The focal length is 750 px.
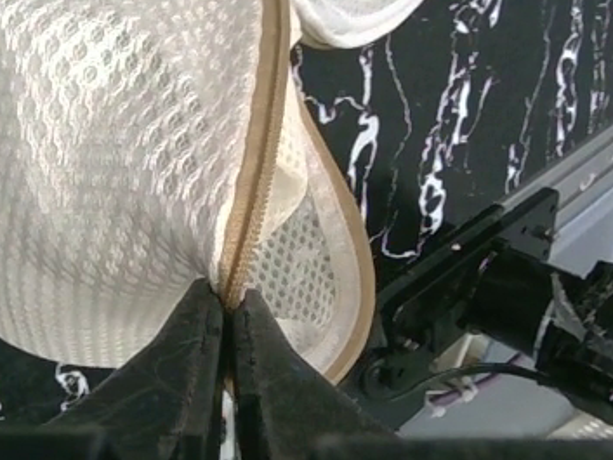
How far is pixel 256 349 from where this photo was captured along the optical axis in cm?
10.6

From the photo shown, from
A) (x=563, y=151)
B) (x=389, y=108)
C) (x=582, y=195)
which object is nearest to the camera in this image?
(x=389, y=108)

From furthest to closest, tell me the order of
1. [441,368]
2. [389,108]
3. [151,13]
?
1. [441,368]
2. [389,108]
3. [151,13]

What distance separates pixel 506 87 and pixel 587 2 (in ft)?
0.330

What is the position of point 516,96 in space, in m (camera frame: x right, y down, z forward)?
(0.132, -0.085, 0.488)

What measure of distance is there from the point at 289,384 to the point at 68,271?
0.075m

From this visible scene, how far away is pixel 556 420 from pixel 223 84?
75.9 cm

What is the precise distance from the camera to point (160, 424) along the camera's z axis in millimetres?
79

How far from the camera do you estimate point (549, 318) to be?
0.475m

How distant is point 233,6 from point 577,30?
0.441 m

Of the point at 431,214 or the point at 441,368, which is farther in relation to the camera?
the point at 441,368

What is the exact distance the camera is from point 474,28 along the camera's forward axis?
1.392ft

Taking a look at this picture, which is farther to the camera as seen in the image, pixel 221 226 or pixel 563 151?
pixel 563 151

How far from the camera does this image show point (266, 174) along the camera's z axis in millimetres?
128

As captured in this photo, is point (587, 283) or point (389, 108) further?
point (587, 283)

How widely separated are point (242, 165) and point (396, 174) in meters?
0.295

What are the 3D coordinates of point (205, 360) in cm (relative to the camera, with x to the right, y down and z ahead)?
(-1.4, 1.8, 10.1)

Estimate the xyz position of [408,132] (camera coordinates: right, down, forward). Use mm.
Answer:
(54, -53, 411)

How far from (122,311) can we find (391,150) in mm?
273

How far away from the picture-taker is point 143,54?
5.43 inches

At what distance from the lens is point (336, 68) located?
34.7cm

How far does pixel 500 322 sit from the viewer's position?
1.641 ft

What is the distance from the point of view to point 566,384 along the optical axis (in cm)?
46.1
